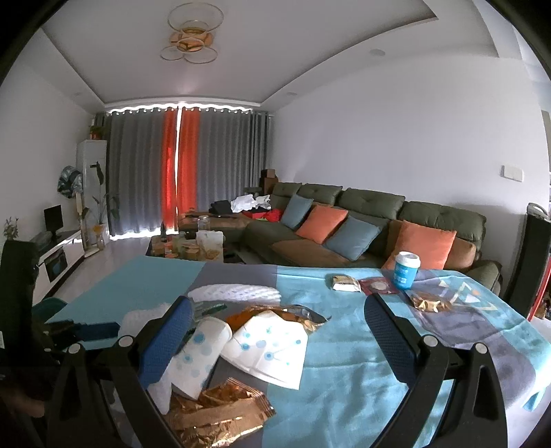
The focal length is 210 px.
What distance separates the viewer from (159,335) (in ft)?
0.234

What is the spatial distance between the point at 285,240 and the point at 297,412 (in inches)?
70.07

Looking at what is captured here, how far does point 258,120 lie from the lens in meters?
3.729

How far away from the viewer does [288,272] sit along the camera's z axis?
0.467 metres

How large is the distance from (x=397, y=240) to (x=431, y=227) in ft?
0.907

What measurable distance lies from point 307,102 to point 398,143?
1.842 m

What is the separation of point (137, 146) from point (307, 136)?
115.41 inches

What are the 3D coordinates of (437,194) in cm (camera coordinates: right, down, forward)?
(130.5, -36.8, 133.6)

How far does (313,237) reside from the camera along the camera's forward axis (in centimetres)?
197.3

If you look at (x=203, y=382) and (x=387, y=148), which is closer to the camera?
(x=203, y=382)

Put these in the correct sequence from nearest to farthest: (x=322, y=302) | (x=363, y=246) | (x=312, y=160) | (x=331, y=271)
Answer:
(x=322, y=302) → (x=331, y=271) → (x=363, y=246) → (x=312, y=160)

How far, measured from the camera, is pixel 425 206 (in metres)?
1.312

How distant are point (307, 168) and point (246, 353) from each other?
305.3cm

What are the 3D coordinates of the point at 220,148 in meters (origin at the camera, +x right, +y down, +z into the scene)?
(-1.061, -1.696, 3.593)

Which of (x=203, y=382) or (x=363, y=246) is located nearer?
(x=203, y=382)

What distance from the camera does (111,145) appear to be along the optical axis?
260.7cm

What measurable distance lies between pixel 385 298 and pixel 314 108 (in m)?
3.095

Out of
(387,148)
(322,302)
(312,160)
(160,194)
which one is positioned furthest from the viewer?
(160,194)

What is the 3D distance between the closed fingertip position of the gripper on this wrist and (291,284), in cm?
29.7

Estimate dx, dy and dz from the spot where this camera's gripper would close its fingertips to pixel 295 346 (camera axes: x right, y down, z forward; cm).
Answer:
(1.8, 7.8, 7.8)

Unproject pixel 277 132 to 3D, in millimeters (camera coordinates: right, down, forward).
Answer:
(-2, -2031, 3684)

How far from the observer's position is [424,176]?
1.425 m

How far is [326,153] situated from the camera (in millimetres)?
2579

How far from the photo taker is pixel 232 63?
190.6 centimetres

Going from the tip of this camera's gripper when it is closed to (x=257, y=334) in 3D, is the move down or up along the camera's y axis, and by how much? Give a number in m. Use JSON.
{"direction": "down", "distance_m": 0.067}

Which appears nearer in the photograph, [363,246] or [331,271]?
[331,271]

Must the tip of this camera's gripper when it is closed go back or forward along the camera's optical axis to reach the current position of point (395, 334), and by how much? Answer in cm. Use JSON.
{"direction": "back", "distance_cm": 5.4}
